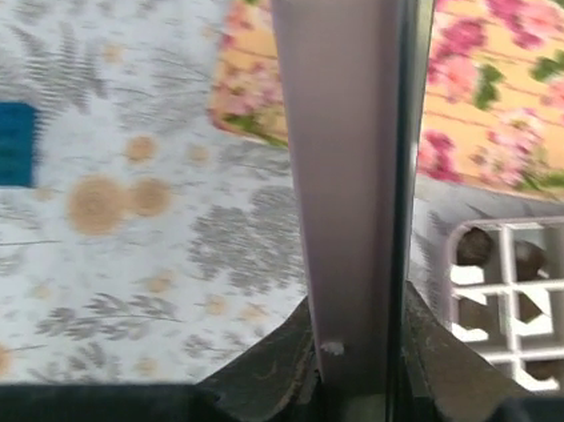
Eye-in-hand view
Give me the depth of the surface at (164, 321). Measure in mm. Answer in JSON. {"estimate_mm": 454}
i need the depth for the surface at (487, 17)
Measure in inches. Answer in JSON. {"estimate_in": 17.1}
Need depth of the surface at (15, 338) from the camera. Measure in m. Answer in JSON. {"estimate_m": 0.470}
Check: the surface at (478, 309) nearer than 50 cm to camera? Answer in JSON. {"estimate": true}
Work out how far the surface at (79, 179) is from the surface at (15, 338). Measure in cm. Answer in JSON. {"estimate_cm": 13.0}
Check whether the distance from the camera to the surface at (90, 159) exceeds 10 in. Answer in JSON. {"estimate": true}
